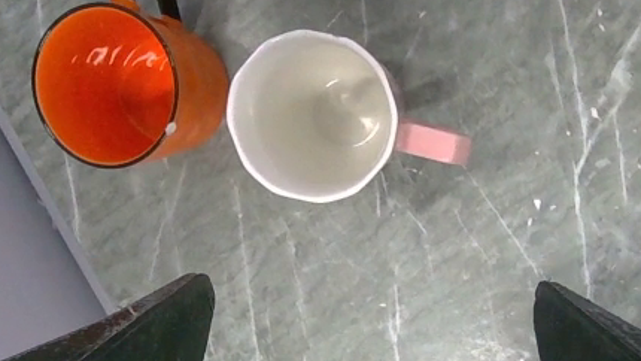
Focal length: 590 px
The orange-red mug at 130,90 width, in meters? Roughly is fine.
about 0.10 m

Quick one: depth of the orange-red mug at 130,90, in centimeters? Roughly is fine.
about 39 cm

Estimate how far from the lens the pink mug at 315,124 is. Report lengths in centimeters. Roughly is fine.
about 39 cm

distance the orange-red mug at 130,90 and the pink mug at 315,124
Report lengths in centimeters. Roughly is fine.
about 13 cm

